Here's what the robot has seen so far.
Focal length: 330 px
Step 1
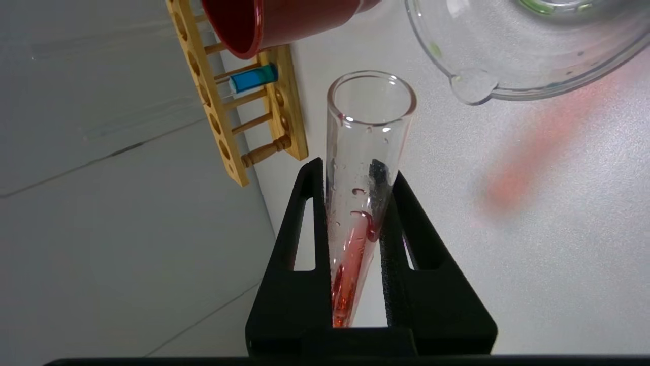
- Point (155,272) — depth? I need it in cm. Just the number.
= 59.5
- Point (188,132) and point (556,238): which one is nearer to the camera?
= point (556,238)
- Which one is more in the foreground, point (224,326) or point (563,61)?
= point (563,61)
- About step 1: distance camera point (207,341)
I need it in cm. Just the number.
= 75.0
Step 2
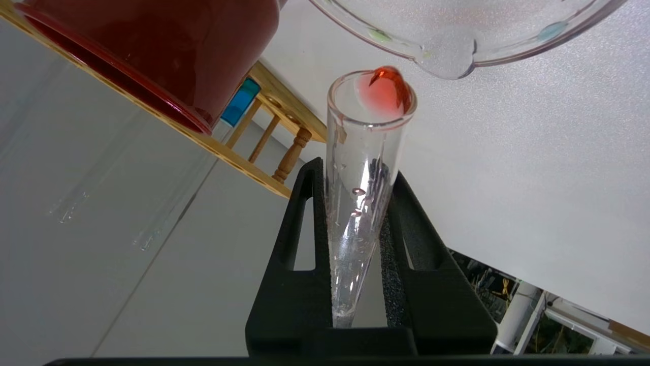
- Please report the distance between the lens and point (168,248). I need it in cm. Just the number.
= 51.4
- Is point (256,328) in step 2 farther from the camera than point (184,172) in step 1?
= No
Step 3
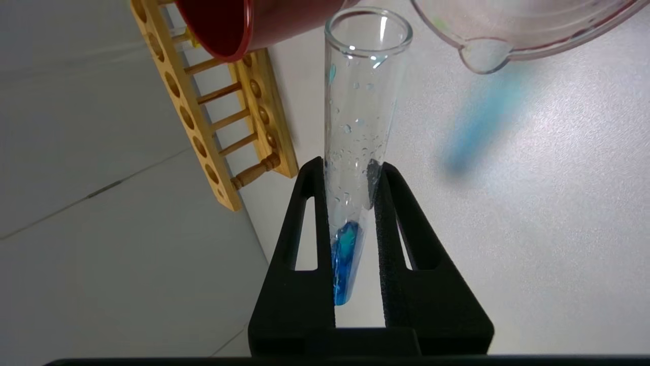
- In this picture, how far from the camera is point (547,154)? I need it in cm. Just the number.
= 16.0
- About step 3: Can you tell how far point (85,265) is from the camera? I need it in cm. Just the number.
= 46.5
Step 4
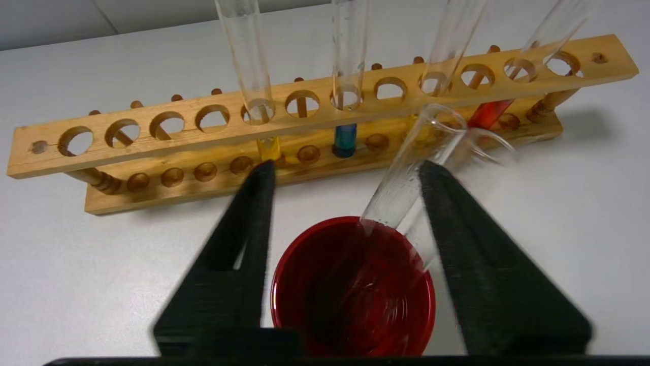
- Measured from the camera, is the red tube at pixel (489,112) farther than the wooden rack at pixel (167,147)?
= Yes
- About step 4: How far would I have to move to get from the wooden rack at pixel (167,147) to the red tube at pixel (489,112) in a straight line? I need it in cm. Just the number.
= 24.0
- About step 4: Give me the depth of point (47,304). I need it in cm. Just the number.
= 25.3
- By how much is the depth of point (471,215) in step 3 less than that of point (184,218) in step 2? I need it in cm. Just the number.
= 30.3
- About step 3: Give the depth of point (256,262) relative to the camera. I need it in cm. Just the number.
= 68.5
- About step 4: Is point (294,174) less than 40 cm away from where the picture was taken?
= Yes
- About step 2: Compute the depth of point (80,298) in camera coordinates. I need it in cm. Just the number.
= 45.6
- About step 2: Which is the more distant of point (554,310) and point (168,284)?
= point (554,310)
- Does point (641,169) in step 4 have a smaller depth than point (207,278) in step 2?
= Yes
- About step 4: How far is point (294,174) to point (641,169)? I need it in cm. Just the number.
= 29.6
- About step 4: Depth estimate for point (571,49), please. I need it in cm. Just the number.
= 22.4
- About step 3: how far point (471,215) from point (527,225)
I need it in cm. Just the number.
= 3.4
